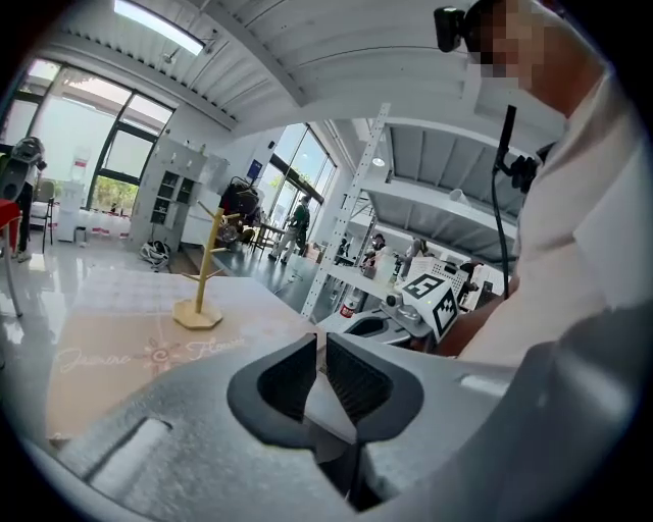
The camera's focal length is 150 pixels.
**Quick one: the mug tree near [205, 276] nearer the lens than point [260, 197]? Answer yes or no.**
yes

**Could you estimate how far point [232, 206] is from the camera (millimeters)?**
2768 mm

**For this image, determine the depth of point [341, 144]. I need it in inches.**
171.8 in

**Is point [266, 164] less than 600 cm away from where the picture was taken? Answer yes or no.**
yes

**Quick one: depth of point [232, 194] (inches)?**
107.2 in

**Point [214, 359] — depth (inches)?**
11.3 in

